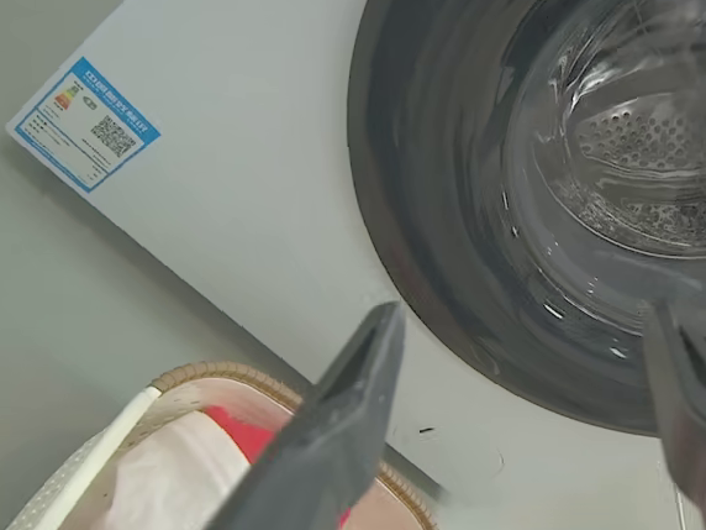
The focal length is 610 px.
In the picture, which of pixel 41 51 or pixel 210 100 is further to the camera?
pixel 41 51

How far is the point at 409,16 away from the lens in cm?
36.1

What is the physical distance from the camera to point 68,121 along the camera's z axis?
545 millimetres

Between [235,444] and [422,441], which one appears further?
[422,441]

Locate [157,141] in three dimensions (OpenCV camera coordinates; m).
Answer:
(-0.144, -0.093, 0.521)

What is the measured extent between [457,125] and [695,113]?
0.169 meters

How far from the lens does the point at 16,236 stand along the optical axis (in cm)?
58.8

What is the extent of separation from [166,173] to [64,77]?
0.307 ft

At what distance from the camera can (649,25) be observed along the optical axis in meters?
0.353

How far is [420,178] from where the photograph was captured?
1.380 feet

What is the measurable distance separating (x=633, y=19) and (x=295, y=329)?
405 millimetres

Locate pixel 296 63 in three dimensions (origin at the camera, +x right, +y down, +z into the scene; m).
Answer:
(-0.034, -0.134, 0.433)

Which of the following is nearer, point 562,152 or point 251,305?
point 562,152

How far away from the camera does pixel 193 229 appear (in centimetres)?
57.0

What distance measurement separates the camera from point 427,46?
369mm

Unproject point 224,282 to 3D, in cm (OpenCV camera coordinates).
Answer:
(-11.3, 1.7, 60.1)

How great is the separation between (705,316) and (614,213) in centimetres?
12.2

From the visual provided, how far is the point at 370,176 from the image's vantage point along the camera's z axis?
1.401 ft

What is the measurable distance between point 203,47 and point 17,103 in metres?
0.268

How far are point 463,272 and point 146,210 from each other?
0.935ft

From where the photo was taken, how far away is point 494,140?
407 mm
